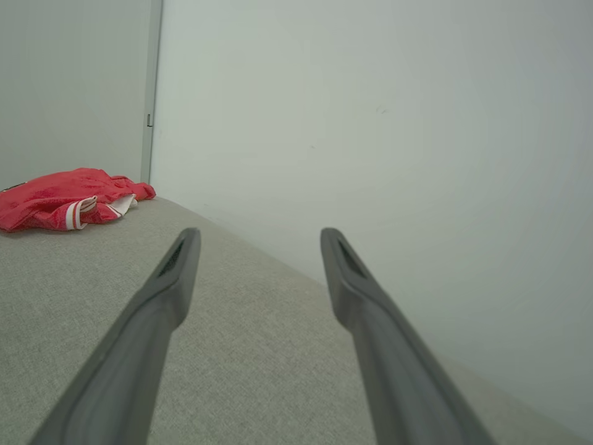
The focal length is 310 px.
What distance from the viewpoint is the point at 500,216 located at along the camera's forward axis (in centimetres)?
46.9

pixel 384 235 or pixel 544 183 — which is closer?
pixel 544 183

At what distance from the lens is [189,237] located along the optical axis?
0.10 m

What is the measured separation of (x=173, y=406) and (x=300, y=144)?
0.52 metres

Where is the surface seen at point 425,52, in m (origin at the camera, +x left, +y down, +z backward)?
(-0.199, -0.264, -0.485)

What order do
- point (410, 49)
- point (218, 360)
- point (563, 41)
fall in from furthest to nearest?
point (410, 49)
point (563, 41)
point (218, 360)

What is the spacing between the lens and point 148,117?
0.84 m

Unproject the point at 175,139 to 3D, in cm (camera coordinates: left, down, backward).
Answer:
(34.9, -24.0, -82.3)

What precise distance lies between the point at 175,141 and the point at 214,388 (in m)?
0.76

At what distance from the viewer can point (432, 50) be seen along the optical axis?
480mm

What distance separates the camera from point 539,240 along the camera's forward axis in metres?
0.45

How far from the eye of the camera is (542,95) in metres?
0.43

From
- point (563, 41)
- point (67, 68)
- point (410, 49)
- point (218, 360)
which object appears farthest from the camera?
point (67, 68)

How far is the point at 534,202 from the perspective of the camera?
44.6cm

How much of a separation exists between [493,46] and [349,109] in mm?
218

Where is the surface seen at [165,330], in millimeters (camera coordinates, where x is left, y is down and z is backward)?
(34, 28, -75)

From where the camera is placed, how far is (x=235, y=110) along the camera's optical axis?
27.28 inches

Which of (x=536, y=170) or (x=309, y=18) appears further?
(x=309, y=18)

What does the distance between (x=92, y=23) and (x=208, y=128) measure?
1.193 feet

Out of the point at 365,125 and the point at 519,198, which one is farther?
the point at 365,125

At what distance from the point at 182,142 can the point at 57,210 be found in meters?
0.51

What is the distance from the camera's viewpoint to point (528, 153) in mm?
442

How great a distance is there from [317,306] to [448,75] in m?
0.40
